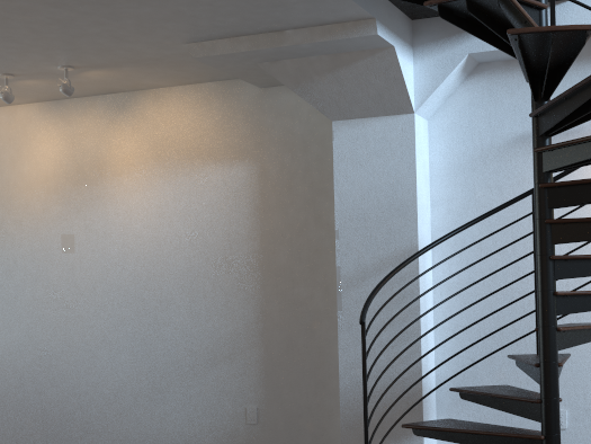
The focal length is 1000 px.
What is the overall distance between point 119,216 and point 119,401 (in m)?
1.45

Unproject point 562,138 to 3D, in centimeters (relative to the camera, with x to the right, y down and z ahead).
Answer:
(178, -56, 660)

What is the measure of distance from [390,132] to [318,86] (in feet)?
1.88

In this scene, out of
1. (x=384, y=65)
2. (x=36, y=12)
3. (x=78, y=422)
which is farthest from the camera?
(x=78, y=422)

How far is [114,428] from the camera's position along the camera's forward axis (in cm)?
791

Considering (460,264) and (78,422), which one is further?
(78,422)

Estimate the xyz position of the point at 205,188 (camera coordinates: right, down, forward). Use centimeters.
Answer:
(-68, -25, 772)

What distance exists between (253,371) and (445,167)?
2078 mm

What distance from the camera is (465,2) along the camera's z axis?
4.47 meters

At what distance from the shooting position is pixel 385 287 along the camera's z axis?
673 cm

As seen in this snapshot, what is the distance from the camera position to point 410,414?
659 centimetres

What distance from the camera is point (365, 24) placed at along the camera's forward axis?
20.2ft

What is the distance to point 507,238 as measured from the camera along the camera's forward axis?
671 centimetres

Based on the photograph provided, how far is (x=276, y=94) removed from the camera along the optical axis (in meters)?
7.52

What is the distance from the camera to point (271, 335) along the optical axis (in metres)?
7.40

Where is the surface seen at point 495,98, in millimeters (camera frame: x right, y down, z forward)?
(1371, -843, 6813)

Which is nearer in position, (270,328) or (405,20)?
(405,20)

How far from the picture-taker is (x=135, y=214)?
796 cm

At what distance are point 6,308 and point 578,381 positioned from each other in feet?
15.4

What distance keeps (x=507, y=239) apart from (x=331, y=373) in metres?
1.60

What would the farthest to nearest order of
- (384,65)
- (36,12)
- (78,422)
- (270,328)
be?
(78,422), (270,328), (384,65), (36,12)

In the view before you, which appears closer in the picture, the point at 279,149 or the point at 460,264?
the point at 460,264

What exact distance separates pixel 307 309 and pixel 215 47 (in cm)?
198
